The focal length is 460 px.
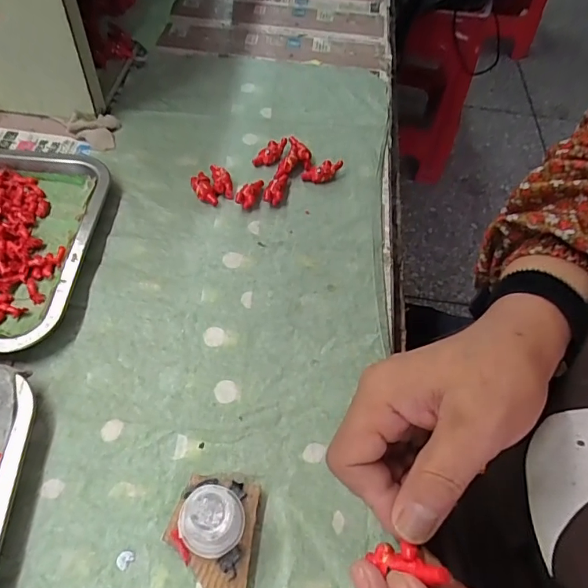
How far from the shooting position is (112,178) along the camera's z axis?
43.5cm

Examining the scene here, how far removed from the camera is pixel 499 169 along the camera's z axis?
4.658 ft

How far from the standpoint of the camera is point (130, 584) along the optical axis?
0.879 ft

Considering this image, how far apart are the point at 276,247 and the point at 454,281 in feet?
3.014

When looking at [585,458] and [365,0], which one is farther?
[365,0]

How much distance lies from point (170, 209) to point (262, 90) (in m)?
0.194

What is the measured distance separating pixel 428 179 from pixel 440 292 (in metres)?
0.374

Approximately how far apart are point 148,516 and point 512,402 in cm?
22.3

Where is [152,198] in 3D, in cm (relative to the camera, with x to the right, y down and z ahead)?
(-13.6, -9.1, 43.5)

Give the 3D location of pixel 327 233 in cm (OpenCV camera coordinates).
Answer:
(3.0, -5.6, 43.1)

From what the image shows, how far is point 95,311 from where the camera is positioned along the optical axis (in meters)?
0.365

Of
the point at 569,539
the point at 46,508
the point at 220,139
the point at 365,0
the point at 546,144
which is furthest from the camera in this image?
the point at 546,144

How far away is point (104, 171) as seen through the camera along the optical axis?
423 mm

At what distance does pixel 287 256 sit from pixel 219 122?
18.5 cm

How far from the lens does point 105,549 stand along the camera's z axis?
276mm

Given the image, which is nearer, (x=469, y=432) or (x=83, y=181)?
(x=469, y=432)

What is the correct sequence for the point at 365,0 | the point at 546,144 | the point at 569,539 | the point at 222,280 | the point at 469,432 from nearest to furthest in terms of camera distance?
the point at 469,432 < the point at 569,539 < the point at 222,280 < the point at 365,0 < the point at 546,144

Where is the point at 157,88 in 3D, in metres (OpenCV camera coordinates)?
(-0.156, -0.234, 0.519)

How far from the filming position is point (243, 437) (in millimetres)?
323

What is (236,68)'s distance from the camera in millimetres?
533

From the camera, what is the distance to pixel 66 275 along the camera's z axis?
1.177ft

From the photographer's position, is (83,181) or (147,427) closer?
(147,427)

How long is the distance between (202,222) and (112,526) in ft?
0.836
